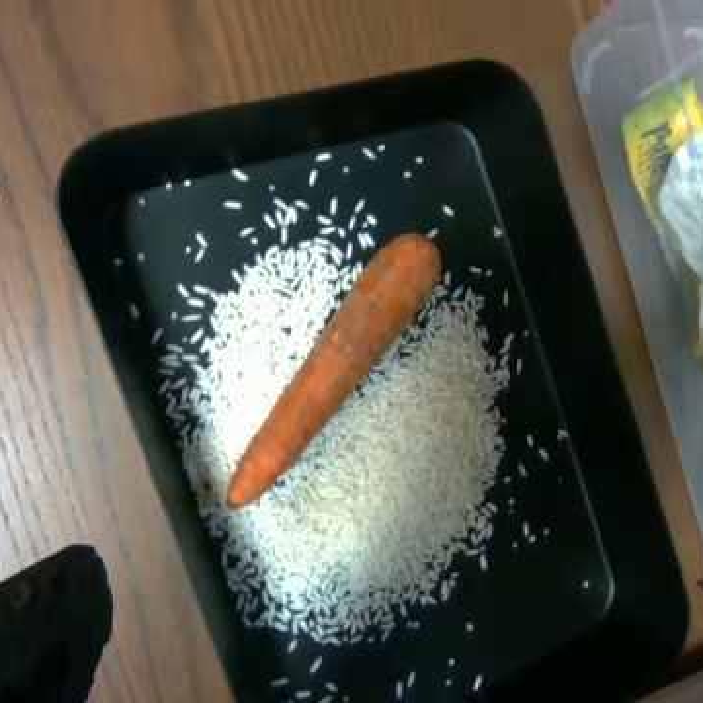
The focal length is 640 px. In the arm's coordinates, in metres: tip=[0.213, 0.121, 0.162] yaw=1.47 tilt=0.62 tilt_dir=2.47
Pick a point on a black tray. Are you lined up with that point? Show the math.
Black tray: at (592, 635)
Going straight down, the gripper lands at: (255, 461)
Offset right in the image: about 0.160 m
Offset up in the image: about -0.088 m
Image right, in the arm's axes = (cos(yaw), sin(yaw)) = (cos(1.47), sin(1.47)) = (0.101, 0.995)
Image up, in the arm's axes = (-sin(yaw), cos(yaw)) = (-0.995, 0.101)
Move = offset right * image right + offset up * image up = 0.160 * (0.101, 0.995) + (-0.088) * (-0.995, 0.101) = (0.104, 0.150) m
Target = tip + move = (0.213, 0.121) + (0.104, 0.150) = (0.317, 0.271) m
Distance to move = sqrt(0.104^2 + 0.150^2) = 0.183 m
Lined up (within 0.02 m)? 0.183 >= 0.02, so no
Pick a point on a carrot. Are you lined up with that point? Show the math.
Carrot: at (381, 305)
Going straight down, the gripper lands at: (255, 461)
Offset right in the image: about 0.045 m
Offset up in the image: about 0.061 m
Image right, in the arm's axes = (cos(yaw), sin(yaw)) = (cos(1.47), sin(1.47)) = (0.101, 0.995)
Image up, in the arm's axes = (-sin(yaw), cos(yaw)) = (-0.995, 0.101)
Move = offset right * image right + offset up * image up = 0.045 * (0.101, 0.995) + 0.061 * (-0.995, 0.101) = (-0.056, 0.051) m
Target = tip + move = (0.213, 0.121) + (-0.056, 0.051) = (0.157, 0.172) m
Distance to move = sqrt((-0.056)^2 + 0.051^2) = 0.076 m
Lined up (within 0.02 m)? 0.076 >= 0.02, so no
